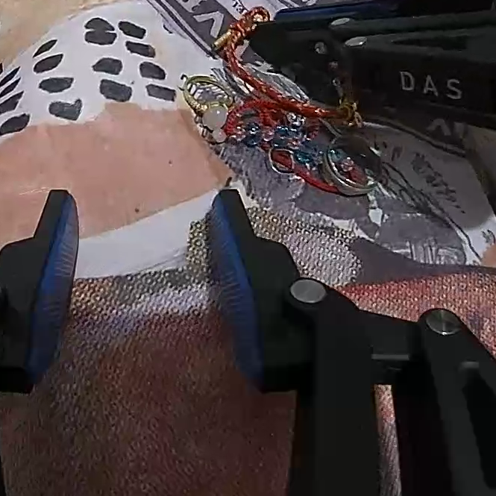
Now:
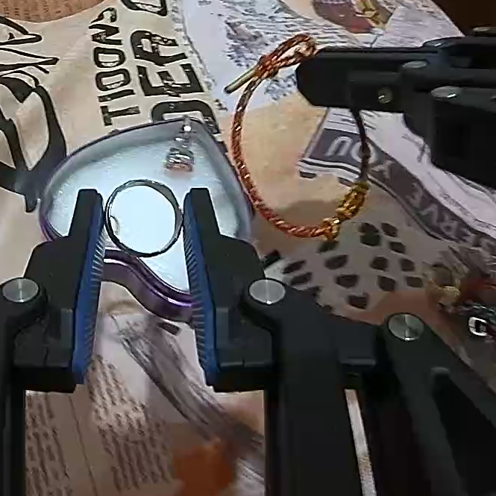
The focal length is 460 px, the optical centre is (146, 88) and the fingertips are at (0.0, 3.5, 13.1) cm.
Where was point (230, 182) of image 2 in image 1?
out of view
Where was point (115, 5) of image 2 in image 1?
out of view
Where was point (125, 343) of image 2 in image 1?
out of view
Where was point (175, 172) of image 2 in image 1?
out of view
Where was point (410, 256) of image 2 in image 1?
[160, 63]
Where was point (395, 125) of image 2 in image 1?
out of view
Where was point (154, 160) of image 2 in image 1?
out of view
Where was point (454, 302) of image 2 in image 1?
[227, 125]
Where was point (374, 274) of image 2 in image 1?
[96, 77]
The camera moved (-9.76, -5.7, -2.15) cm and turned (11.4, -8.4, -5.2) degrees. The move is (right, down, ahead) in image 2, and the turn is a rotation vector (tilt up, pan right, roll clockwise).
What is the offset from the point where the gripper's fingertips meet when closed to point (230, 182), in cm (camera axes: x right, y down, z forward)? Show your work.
In image 1: out of view, so can't triangulate
Estimated depth ~ 22.0 cm
Right of the camera = (x - centre x) * depth / focal length = (230 - 146) * 22.0 / 460 = 4.0 cm
Down from the camera = (y - centre y) * depth / focal length = (182 - 88) * 22.0 / 460 = 4.5 cm
From the fingertips = (right, down, depth) - fingertips = (4.0, 4.5, 22.0) - (0.0, 3.5, 13.1) = (4.0, 1.0, 8.9) cm
Between the fingers? no
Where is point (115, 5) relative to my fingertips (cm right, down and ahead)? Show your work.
In image 1: out of view, so can't triangulate
Estimated depth ~ 33.1 cm
Right of the camera = (x - centre x) * depth / focal length = (115 - 146) * 33.1 / 460 = -2.2 cm
Down from the camera = (y - centre y) * depth / focal length = (5 - 88) * 33.1 / 460 = -6.0 cm
From the fingertips = (right, down, depth) - fingertips = (-2.2, -6.0, 33.1) - (0.0, 3.5, 13.1) = (-2.2, -9.5, 20.0) cm
Between the fingers? no
